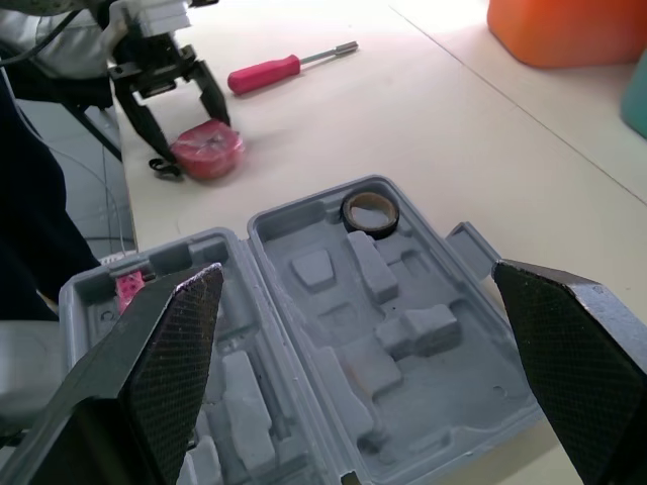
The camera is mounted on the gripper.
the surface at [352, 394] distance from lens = 0.22 m
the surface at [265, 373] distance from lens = 0.23 m
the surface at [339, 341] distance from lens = 0.24 m
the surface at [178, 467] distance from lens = 0.07 m
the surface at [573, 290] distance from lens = 0.07 m
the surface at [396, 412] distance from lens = 0.22 m
